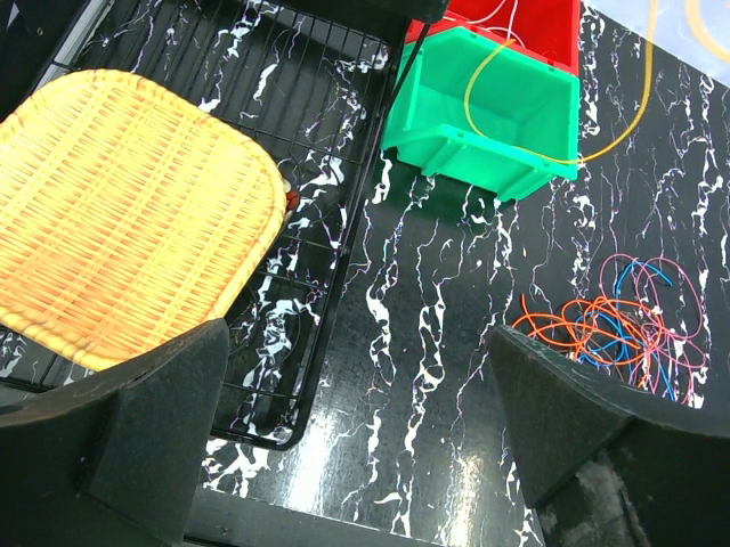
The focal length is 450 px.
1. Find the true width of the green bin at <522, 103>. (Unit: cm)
I'd say 17.9 cm.
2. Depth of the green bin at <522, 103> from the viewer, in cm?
I'd estimate 47.9 cm.
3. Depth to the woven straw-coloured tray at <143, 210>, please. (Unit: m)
Looks like 0.328 m.
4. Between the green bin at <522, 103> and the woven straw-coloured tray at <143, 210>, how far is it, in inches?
~15.5 in
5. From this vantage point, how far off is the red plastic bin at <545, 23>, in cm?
Looks like 51.1 cm.
